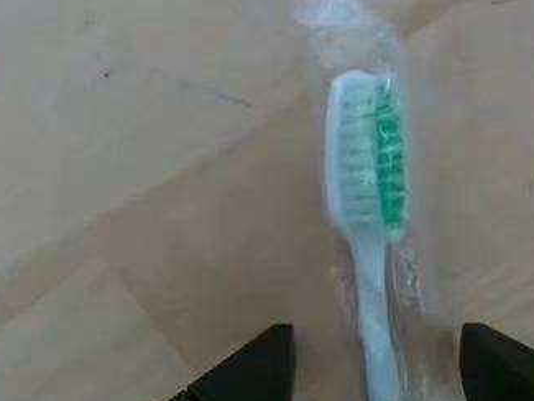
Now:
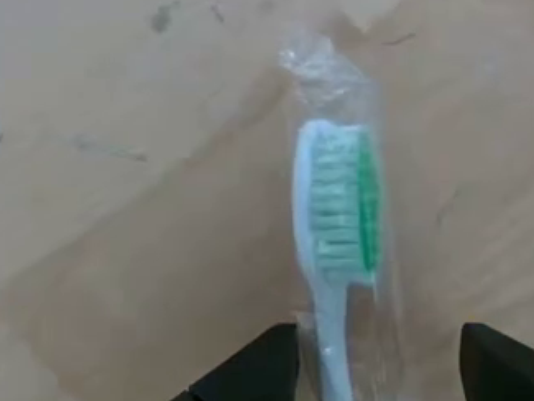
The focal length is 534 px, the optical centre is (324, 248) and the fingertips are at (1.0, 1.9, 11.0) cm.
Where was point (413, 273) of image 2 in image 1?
[497, 236]
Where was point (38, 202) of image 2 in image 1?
[138, 139]
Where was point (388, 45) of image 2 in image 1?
[496, 3]
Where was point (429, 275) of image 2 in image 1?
[515, 239]
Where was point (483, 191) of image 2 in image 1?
out of view
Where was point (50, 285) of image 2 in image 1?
[143, 222]
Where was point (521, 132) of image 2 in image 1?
out of view
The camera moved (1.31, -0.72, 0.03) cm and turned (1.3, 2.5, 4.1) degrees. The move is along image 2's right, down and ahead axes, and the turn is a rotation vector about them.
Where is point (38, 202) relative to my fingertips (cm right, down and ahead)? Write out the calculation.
Match in image 1: (138, 139)
Lens distortion: small
Without the rotation = (138, 139) rotated by (-1.3, -2.5, -4.1) degrees = (105, 164)
Parallax in x = 105 - 38 = 67 px
Pixels from centre = 105 - 324 = -219 px
Depth = (focal length * move right - pixels from centre * move ahead) / parallax = (534 * 1.31 - (-219) * 0.03) / 67 = (699.54 - (-6.57)) / 67 = 706.11 / 67 = 10.5 cm
Right of the camera = (x - centre x) * depth / focal length = (38 - 324) * 10.5 / 534 = -5.6 cm
Down from the camera = (y - centre y) * depth / focal length = (202 - 248) * 10.5 / 534 = -0.9 cm
Offset = (right, down, depth) - fingertips = (-5.6, -0.9, 10.5) - (1.0, 1.9, 11.0) = (-6.6, -2.8, -0.5) cm
If I closed now, would that point be between the fingertips? no
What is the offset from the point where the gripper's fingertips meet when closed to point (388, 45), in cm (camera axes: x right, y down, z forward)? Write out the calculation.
Match in image 1: (496, 3)
Lens distortion: small
Without the rotation = (496, 3) rotated by (-1.3, -2.5, -4.1) degrees = (452, 10)
Parallax in x = 452 - 388 = 64 px
Pixels from centre = 452 - 324 = 128 px
Depth = (focal length * move right - pixels from centre * move ahead) / parallax = (534 * 1.31 - 128 * 0.03) / 64 = (699.54 - 3.84) / 64 = 695.7 / 64 = 10.9 cm
Right of the camera = (x - centre x) * depth / focal length = (388 - 324) * 10.9 / 534 = 1.3 cm
Down from the camera = (y - centre y) * depth / focal length = (45 - 248) * 10.9 / 534 = -4.1 cm
Offset = (right, down, depth) - fingertips = (1.3, -4.1, 10.9) - (1.0, 1.9, 11.0) = (0.3, -6.0, -0.1) cm
If I closed now, would that point be between the fingertips? no
